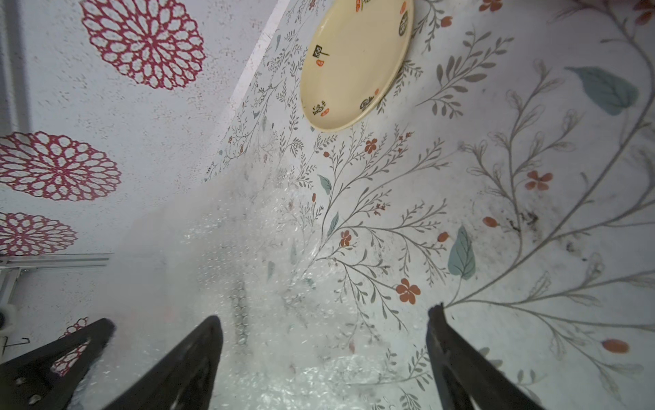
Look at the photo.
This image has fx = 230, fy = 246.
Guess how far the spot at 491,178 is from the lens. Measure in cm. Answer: 15.3 centimeters
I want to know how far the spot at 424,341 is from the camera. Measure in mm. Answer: 171 millimeters
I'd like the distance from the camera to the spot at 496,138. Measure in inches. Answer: 6.0 inches
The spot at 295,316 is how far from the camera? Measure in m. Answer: 0.282 meters
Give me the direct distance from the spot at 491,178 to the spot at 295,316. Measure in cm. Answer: 24.5 centimeters
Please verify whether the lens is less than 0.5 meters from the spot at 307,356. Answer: yep
